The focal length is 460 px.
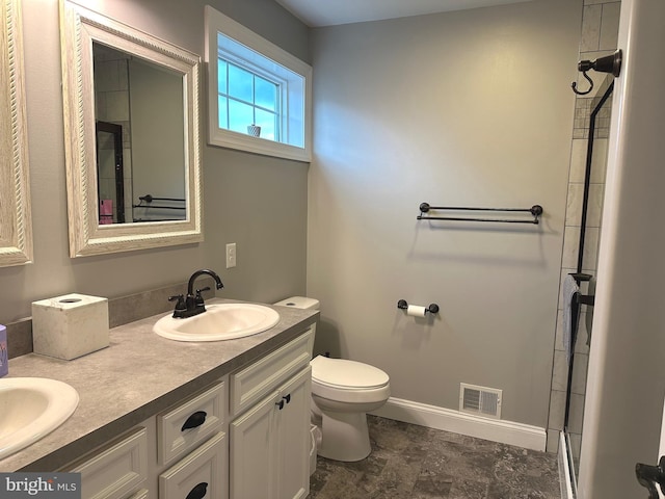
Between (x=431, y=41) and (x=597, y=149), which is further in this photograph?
(x=431, y=41)

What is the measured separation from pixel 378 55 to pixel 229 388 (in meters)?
2.15

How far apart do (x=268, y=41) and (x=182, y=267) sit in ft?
4.33

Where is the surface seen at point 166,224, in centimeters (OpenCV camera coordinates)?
(-68, -10, 186)

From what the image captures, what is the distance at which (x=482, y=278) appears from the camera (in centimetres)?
263

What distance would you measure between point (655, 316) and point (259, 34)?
215cm

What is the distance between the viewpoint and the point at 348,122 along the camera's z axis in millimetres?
2842

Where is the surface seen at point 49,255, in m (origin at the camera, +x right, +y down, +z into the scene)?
(-0.89, 0.02, 1.42)

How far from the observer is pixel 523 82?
2439mm

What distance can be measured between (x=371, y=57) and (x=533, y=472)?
8.14 ft

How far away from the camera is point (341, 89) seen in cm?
284

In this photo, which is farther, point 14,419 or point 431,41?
point 431,41

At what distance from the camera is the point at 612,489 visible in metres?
1.15

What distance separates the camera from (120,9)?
160 cm

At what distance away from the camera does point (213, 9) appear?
2020mm

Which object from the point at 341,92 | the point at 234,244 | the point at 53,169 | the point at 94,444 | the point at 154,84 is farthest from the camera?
the point at 341,92

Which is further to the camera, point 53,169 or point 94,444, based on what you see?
point 53,169

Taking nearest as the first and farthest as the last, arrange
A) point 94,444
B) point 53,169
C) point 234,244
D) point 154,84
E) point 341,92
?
point 94,444
point 53,169
point 154,84
point 234,244
point 341,92

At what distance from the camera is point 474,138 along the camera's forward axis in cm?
256

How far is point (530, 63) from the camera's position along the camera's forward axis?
2416 millimetres

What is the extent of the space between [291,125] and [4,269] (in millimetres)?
1905

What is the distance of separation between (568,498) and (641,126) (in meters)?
1.66

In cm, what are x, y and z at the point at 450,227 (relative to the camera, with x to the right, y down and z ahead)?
(69, -13, 266)
